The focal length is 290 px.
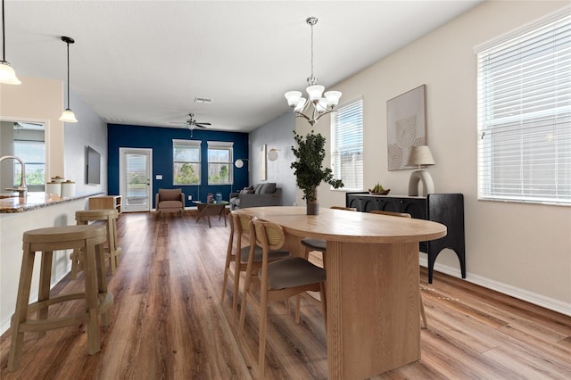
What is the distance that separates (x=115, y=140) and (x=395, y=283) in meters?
9.90

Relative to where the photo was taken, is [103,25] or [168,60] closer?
[103,25]

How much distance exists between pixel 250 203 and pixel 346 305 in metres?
5.92

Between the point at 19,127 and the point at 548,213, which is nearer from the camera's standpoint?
the point at 548,213

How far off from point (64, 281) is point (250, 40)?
11.0 ft

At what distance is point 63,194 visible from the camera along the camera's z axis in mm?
3109

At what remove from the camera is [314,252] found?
4082 mm

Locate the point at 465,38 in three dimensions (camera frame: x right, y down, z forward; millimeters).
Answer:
(1850, -1557, 2955)

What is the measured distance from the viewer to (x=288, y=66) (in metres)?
4.34

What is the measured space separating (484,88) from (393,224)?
216 cm

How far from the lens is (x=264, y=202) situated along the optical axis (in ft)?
24.2

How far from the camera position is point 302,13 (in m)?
2.98

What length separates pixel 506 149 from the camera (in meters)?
2.66

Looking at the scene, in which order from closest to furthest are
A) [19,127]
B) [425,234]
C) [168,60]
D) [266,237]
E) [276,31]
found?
[425,234] < [266,237] < [276,31] < [168,60] < [19,127]

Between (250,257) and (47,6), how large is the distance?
3.30 meters

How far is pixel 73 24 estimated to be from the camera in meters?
3.21

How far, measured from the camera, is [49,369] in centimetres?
151

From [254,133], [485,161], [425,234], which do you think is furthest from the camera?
[254,133]

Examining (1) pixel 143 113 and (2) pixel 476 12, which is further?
(1) pixel 143 113

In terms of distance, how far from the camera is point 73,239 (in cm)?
162

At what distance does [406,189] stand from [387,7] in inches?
82.1

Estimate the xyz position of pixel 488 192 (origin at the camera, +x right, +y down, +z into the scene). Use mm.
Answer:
(1984, 22, 2807)

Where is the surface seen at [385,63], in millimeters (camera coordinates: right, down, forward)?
(1404, -1766, 4016)
